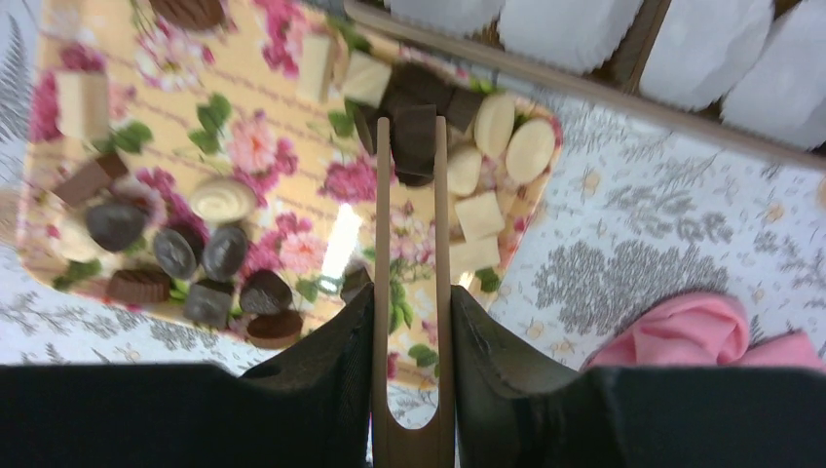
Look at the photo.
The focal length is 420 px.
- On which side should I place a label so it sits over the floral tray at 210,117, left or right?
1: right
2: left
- 2
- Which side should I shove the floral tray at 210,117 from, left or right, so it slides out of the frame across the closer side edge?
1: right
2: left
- 1
